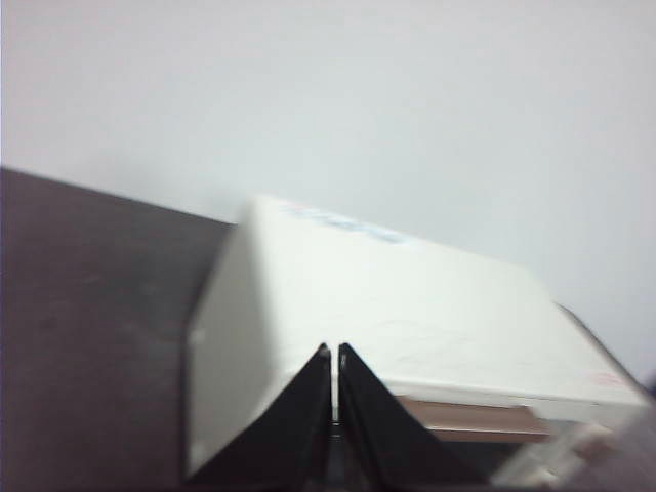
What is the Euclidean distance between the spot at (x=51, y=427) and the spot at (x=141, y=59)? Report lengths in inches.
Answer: I get 17.6 in.
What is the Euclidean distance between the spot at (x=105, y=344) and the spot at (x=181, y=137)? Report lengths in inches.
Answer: I get 12.7 in.
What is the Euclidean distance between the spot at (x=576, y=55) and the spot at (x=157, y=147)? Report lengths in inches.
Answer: I get 25.4 in.
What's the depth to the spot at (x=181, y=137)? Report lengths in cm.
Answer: It's roughly 67.1 cm from the lens.
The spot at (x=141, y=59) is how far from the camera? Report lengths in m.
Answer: 0.603 m.
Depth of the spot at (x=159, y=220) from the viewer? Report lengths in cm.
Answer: The spot at (x=159, y=220) sits about 69.8 cm away.
